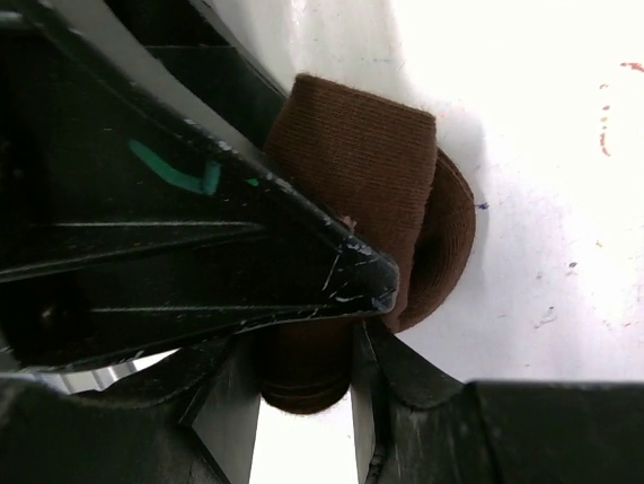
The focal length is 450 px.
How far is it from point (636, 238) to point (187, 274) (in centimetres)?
12.0

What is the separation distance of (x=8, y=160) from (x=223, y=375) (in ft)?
0.17

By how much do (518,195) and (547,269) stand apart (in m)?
0.03

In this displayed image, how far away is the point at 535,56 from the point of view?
11.4 centimetres

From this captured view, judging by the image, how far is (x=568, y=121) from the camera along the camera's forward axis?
117 millimetres

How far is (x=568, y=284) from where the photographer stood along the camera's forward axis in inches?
5.30

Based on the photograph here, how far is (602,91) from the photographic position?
0.11 metres

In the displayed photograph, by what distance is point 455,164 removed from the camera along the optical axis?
0.422 ft

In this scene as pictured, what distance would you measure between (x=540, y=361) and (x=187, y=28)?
0.494 ft

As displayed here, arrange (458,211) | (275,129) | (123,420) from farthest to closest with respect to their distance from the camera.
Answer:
1. (458,211)
2. (275,129)
3. (123,420)

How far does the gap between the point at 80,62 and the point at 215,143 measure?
0.074ft

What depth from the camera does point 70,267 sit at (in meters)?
0.08

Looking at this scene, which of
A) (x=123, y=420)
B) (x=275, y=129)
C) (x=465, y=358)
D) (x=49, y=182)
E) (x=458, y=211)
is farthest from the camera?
(x=465, y=358)

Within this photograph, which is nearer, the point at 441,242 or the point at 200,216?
the point at 200,216

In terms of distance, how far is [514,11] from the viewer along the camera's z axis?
112mm

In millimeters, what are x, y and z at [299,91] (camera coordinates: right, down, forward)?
(-5, -33, 99)

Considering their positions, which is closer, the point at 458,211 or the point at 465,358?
the point at 458,211

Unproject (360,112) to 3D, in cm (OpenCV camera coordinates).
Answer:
(0.9, -2.9, 9.9)

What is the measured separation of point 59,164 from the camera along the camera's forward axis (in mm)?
79

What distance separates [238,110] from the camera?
0.428ft

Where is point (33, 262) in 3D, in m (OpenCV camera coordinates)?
(-0.051, 0.004, 0.078)

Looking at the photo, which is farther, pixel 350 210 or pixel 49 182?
pixel 350 210

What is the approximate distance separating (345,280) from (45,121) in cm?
6.4
